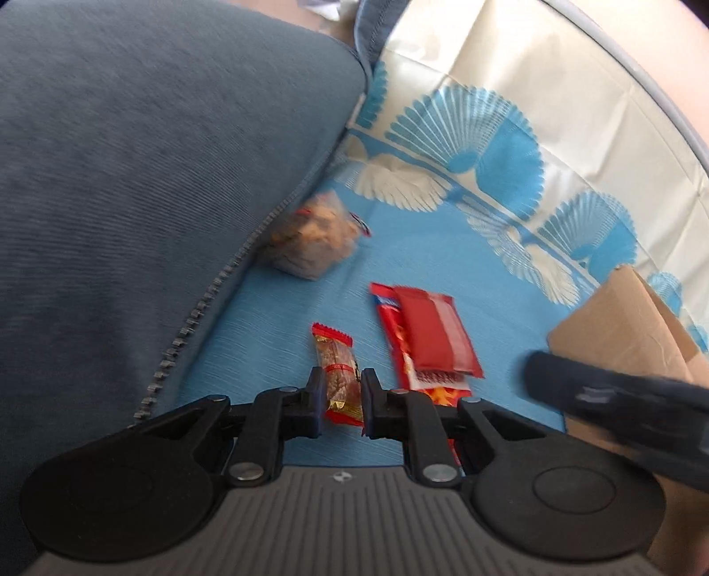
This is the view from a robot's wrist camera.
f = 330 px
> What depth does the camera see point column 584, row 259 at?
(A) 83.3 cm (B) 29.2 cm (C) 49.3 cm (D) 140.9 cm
C
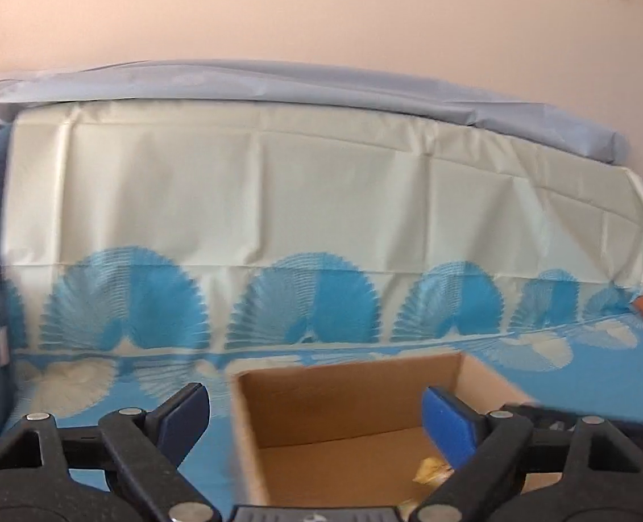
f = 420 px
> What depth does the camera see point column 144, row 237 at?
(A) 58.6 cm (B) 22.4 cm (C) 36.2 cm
A
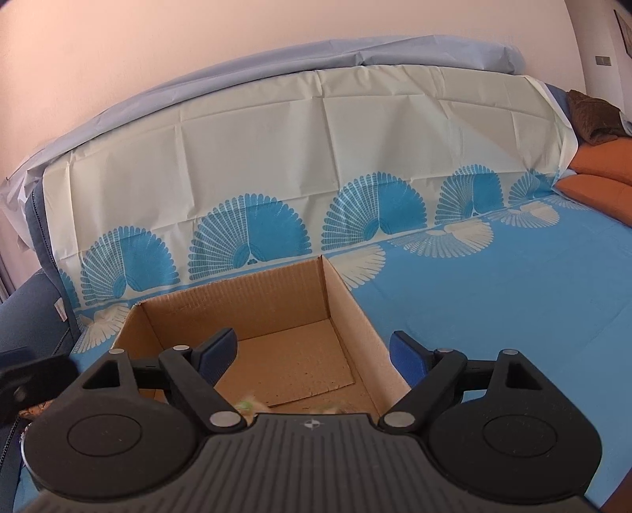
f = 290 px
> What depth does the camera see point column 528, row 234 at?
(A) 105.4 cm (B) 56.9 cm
B
